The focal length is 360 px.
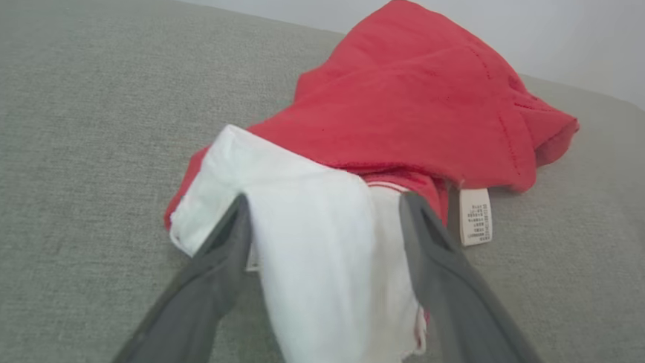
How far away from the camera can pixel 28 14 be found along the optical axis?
10.87 inches

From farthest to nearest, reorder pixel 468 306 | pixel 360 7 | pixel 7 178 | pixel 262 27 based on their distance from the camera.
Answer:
pixel 360 7 → pixel 262 27 → pixel 7 178 → pixel 468 306

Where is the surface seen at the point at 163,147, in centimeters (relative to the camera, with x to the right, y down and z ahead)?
(-8.8, -1.9, 20.0)

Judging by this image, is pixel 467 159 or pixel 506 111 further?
pixel 506 111

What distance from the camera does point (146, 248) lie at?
0.158m

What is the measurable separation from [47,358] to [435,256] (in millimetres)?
140

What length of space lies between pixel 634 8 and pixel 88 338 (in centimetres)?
94.0

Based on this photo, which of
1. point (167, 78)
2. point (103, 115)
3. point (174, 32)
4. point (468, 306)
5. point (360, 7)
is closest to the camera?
point (468, 306)

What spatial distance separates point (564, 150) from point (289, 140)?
0.245 meters

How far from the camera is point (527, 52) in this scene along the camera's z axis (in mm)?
685

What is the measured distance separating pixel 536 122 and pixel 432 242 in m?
0.230

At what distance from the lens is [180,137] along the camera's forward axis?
20.9cm

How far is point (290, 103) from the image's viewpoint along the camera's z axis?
0.258 meters

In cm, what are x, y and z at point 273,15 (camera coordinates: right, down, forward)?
(-7.9, -26.6, 58.1)

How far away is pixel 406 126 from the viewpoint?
0.197 m

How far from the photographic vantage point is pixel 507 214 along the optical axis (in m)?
0.232

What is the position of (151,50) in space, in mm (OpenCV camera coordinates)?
(-130, -99, 272)

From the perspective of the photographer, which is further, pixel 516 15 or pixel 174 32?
pixel 516 15

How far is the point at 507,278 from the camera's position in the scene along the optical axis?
0.650ft

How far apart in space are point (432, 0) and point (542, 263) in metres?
0.526

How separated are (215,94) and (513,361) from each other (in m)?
0.233

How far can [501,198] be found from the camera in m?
0.242

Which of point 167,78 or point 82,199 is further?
point 167,78
